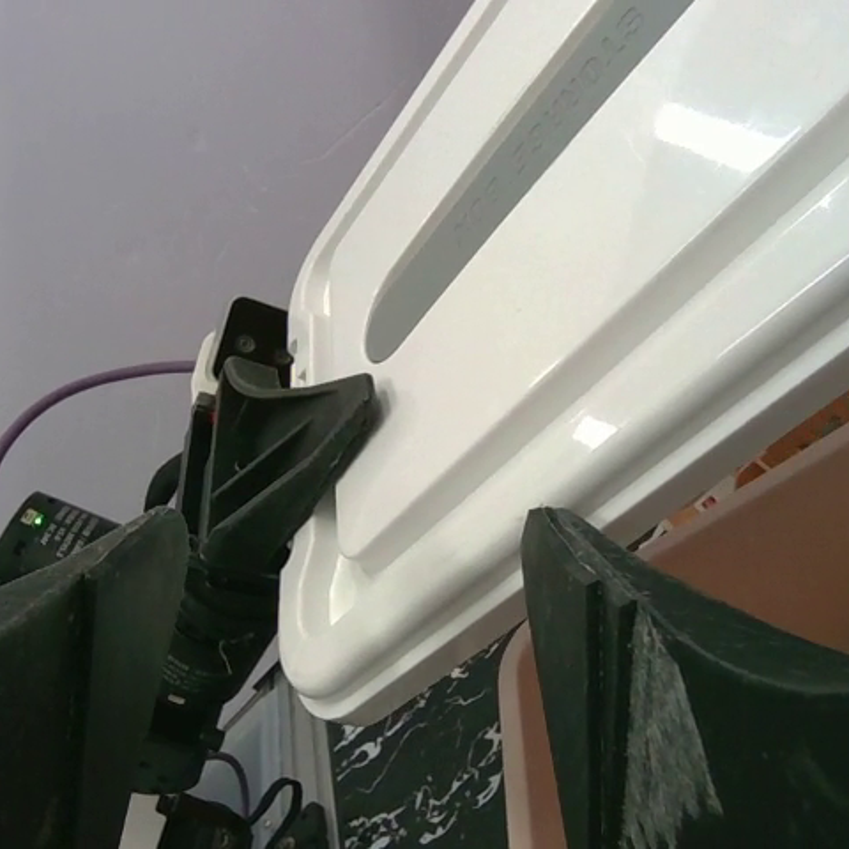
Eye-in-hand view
Seen from the wrist camera, the white lid is offset from the fingertips by 8 centimeters to the right.
